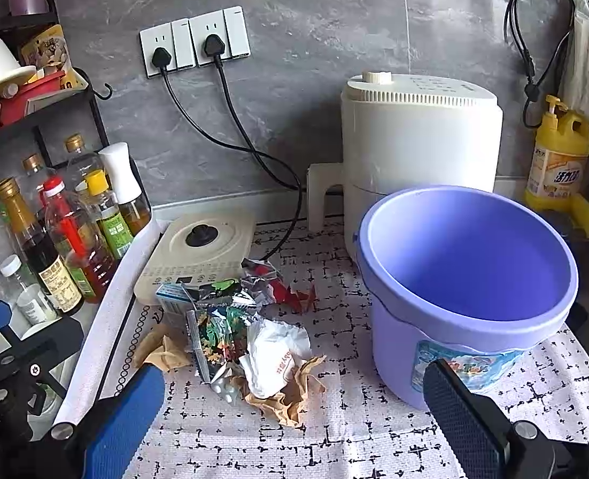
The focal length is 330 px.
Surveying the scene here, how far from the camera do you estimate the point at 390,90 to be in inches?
12.53

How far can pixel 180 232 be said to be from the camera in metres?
0.566

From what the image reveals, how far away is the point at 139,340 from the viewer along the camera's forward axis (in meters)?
0.403

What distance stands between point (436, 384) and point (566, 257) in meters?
0.215

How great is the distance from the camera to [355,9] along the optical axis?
425mm

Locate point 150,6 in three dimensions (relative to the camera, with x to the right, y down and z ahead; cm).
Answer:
(-23.2, -39.1, 40.3)

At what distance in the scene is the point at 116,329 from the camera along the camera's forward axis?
1.382 feet

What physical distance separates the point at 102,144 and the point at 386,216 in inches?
20.03

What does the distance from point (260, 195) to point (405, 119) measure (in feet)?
1.118

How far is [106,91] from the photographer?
476 millimetres

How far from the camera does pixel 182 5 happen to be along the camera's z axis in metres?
0.409

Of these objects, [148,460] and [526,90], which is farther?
[526,90]

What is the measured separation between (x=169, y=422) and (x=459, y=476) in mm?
305

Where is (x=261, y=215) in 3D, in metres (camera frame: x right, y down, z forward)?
(-0.062, -0.046, 0.614)

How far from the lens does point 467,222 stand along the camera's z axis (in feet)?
1.044

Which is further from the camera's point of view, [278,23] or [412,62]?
[412,62]

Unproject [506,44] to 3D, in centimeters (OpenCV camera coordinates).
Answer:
(38.5, -37.0, 42.9)

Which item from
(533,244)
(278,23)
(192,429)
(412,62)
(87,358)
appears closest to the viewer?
(533,244)

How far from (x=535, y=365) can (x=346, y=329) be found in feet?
0.813

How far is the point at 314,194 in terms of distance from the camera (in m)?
0.490

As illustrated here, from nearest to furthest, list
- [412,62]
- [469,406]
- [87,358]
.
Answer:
[469,406] < [87,358] < [412,62]

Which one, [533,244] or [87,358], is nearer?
[533,244]

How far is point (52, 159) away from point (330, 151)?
0.561 meters
